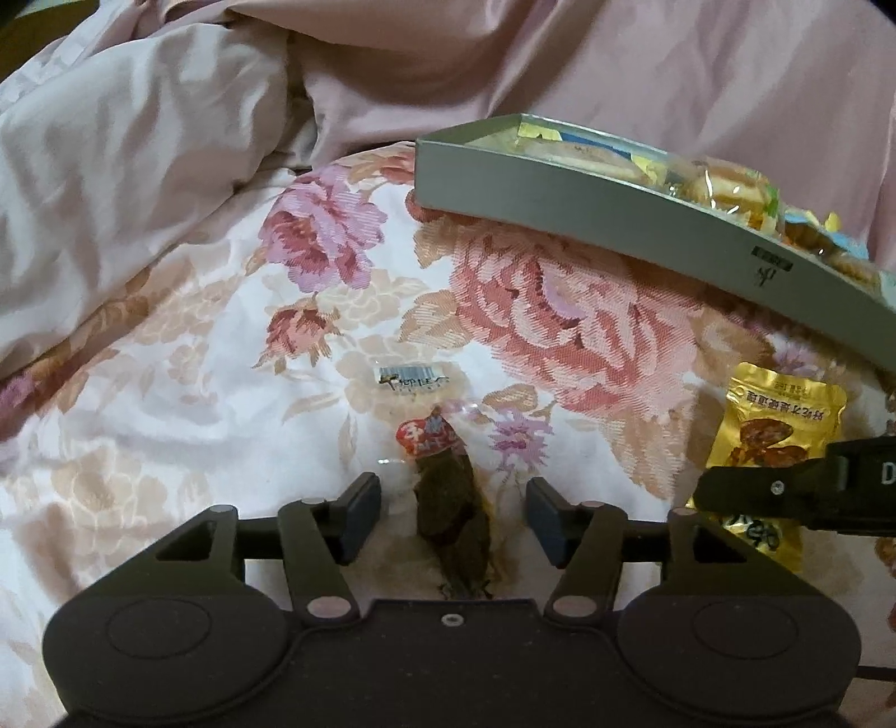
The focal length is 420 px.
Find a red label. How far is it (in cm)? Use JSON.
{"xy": [427, 436], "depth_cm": 17.6}
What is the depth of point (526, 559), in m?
0.142
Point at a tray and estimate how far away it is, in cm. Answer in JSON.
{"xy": [588, 196], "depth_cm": 16.7}
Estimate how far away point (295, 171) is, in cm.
34.7
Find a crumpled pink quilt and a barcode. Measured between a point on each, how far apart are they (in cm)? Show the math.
Crumpled pink quilt: pixel (140, 168), depth ≈ 18.1 cm
Barcode: pixel (412, 381), depth ≈ 20.0 cm
Difference in the image plane ≈ 22.2 cm
Depth difference = 20.0 - 18.1 = 1.9 cm
Distance = sqrt(difference in the image plane^2 + depth difference^2) = sqrt(22.2^2 + 1.9^2) = 22.3 cm
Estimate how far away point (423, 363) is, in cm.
21.0
